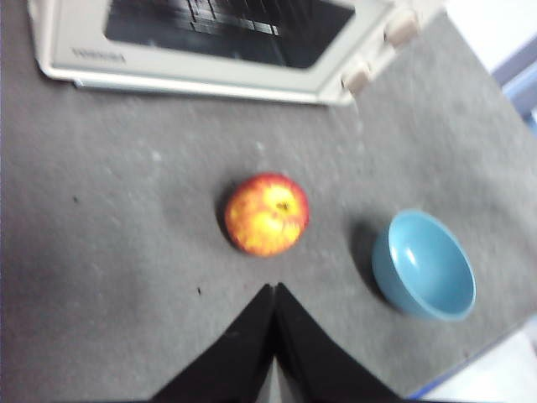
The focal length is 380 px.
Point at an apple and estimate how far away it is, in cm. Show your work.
Pixel: (266, 214)
Endpoints: (241, 249), (292, 180)
Size in pixels = √((292 - 241)² + (249 - 180)²) = 86 px
True size ≈ 7.7 cm
Depth = focal length × true size / size in pixels = 380 × 7.7 / 86 = 34.0 cm
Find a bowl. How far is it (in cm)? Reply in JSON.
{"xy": [424, 264], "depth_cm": 45.9}
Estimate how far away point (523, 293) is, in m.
0.569
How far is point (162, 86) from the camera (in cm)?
37.6
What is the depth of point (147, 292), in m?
0.301
